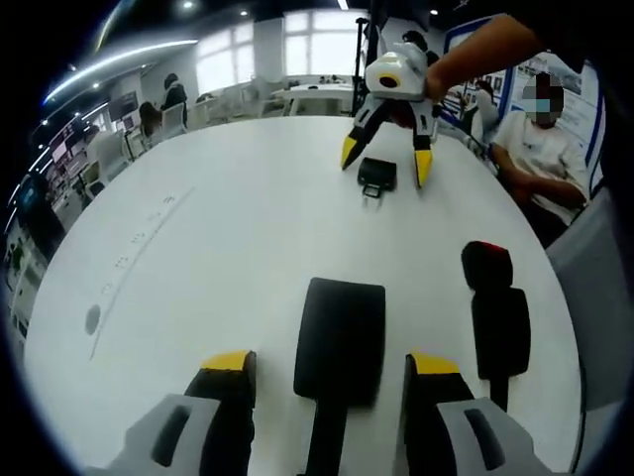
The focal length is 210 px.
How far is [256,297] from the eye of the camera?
0.163 metres

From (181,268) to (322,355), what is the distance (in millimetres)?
171

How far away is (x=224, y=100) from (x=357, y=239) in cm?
420.9

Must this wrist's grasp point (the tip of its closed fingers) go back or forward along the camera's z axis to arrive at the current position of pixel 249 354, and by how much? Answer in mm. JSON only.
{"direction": "back", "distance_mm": 20}

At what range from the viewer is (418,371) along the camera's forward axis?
82 mm

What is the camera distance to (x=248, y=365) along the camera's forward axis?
8.7cm

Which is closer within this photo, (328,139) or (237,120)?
(328,139)

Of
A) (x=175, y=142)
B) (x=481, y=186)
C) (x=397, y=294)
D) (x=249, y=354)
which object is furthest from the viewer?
(x=175, y=142)

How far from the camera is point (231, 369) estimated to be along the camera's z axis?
8.0 centimetres

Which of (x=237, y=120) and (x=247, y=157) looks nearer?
(x=247, y=157)

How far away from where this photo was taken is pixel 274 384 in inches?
4.73

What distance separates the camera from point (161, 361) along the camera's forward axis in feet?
0.393

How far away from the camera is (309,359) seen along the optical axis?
0.108m

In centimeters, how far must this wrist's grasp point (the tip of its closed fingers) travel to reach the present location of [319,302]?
3.4

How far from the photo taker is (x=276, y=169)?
0.307m

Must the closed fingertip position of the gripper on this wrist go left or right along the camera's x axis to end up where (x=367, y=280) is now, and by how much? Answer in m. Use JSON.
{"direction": "right", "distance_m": 0.031}

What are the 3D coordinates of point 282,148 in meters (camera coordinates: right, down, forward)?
(-0.084, -0.216, 0.370)

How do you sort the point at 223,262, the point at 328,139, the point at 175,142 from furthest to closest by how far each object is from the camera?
the point at 175,142
the point at 328,139
the point at 223,262

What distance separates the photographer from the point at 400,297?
0.532 feet

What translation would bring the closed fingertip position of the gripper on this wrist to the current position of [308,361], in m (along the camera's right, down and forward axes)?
(-0.013, -0.001, -0.008)

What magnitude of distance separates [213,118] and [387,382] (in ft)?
14.290

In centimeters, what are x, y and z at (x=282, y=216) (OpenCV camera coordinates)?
(-4.7, -4.6, 22.8)

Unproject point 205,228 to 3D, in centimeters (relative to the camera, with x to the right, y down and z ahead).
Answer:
(-14.3, -3.5, 22.0)

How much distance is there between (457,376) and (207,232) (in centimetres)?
25.8

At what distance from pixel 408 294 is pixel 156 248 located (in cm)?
28.8

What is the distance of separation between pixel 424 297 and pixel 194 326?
194mm

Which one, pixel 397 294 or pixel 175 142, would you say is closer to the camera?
pixel 397 294
